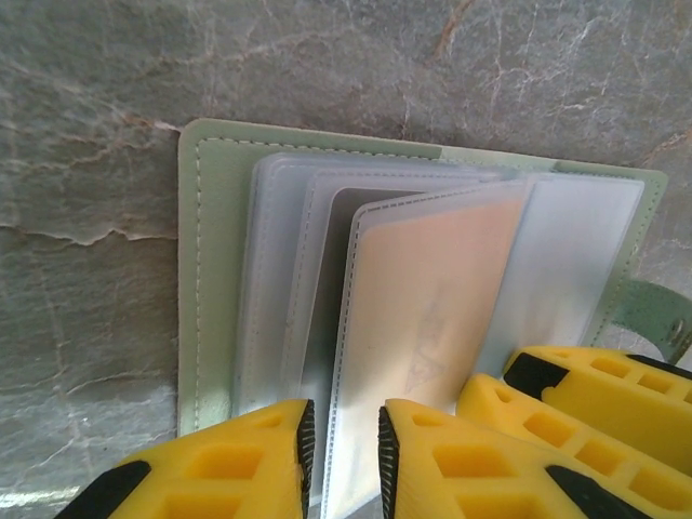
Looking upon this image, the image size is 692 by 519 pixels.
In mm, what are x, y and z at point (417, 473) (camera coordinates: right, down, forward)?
(11, 31, 62)

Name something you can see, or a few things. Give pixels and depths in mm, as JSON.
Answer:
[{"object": "open card holder", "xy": [205, 270], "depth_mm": 91}]

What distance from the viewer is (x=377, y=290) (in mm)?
97

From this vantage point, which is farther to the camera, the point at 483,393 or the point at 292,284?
the point at 483,393

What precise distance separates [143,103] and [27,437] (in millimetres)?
72

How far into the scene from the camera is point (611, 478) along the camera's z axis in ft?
0.298

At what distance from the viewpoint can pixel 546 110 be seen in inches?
4.62

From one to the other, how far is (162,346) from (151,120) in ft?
0.156

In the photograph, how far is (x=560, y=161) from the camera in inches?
5.02

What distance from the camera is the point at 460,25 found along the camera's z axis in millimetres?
96

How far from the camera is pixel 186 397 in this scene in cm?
10.0

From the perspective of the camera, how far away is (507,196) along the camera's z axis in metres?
0.114

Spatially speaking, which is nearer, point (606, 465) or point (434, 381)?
point (606, 465)

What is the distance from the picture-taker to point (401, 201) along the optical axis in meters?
0.093

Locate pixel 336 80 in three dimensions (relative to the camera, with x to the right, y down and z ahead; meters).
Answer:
(-0.001, -0.037, 0.088)

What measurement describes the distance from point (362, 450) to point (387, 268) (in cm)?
5.6

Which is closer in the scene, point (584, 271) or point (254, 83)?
point (254, 83)

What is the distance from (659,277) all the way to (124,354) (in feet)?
0.688
